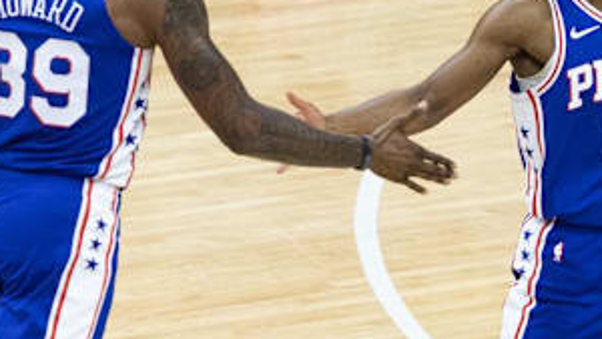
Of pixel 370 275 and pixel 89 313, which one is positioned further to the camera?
pixel 370 275

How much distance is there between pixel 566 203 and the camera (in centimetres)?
1078

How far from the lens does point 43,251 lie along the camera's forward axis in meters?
10.2

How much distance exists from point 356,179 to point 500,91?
1.95m

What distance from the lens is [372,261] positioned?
16.3 metres

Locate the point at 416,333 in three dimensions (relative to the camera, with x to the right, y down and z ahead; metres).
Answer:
(0.36, 0.52, 15.04)

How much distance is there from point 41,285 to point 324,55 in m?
10.0

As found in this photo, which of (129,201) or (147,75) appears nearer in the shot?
(147,75)

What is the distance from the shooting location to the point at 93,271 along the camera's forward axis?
10354 mm

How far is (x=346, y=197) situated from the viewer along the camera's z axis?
17.7 metres

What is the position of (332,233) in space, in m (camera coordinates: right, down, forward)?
(0.11, 0.23, 16.84)

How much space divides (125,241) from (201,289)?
882mm

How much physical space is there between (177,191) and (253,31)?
3361mm

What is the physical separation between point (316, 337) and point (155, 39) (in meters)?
4.82

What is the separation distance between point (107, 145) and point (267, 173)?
775 centimetres

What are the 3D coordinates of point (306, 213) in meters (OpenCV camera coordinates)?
(0.02, 0.16, 17.30)

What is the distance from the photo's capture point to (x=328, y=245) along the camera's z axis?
16.6m

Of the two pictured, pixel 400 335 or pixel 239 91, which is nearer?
pixel 239 91

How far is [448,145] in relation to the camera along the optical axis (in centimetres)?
1839

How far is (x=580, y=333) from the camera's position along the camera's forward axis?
35.2ft

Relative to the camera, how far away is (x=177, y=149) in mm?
18581
